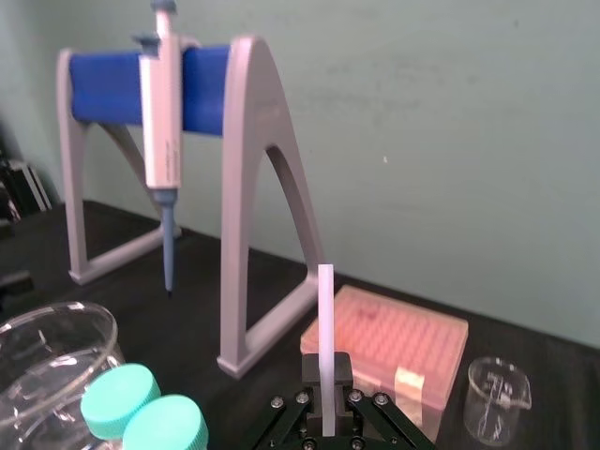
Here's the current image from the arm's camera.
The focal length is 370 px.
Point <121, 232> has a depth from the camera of 613 mm.
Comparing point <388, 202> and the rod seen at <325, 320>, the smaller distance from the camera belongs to the rod seen at <325, 320>.
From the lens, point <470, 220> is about 626 mm away.
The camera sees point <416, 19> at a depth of 535 mm.
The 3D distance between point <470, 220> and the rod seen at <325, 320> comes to 545 mm.
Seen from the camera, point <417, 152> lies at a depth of 621 mm.
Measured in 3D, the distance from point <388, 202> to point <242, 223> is 452 mm.
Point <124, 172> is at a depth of 1118 mm.
